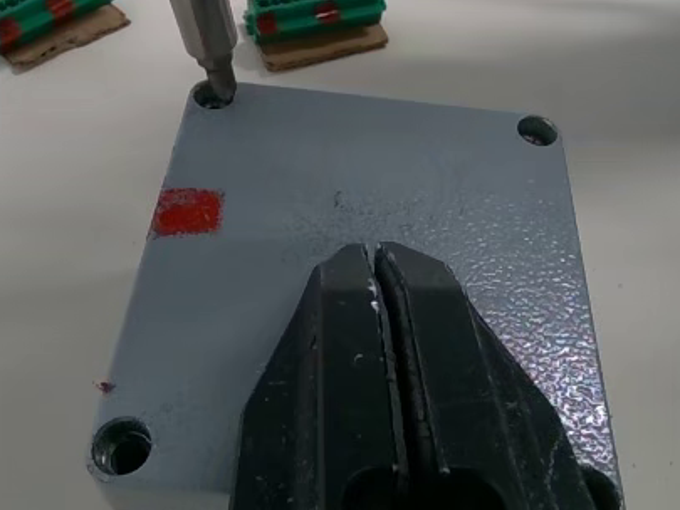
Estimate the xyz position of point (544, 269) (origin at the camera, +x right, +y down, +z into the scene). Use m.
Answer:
(0.034, 0.002, 0.111)

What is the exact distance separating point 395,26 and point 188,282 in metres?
0.15

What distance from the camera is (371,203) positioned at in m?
0.11

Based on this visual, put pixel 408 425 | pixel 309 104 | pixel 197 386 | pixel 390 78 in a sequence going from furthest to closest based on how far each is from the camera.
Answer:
pixel 390 78 > pixel 309 104 > pixel 197 386 > pixel 408 425

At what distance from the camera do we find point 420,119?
12.7 centimetres

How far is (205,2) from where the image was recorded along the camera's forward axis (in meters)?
0.11

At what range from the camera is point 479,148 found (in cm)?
12.4

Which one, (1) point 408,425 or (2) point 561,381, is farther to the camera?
(2) point 561,381

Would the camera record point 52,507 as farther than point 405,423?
Yes

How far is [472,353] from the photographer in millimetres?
70

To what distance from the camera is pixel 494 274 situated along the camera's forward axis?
0.11m

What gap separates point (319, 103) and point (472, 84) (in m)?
0.10

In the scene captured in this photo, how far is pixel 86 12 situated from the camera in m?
0.21

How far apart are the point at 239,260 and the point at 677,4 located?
0.718 ft

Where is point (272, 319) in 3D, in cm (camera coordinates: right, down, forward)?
(-1.0, 1.0, 10.0)

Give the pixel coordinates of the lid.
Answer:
(360, 234)

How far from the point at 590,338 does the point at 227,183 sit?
2.54 inches

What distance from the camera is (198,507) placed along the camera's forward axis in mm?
89
